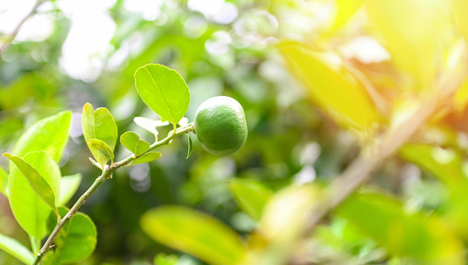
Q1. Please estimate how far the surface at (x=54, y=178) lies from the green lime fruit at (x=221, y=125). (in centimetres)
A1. Roughly 15 centimetres.

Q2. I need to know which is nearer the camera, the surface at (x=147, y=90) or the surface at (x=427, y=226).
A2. The surface at (x=147, y=90).

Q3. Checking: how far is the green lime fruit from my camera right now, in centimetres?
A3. Roughly 34 centimetres.

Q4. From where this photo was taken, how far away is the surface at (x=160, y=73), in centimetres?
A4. Roughly 35 centimetres.

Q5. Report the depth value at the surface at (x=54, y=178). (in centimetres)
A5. Roughly 39 centimetres.

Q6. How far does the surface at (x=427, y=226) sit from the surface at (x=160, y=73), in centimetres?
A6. Roughly 30 centimetres.

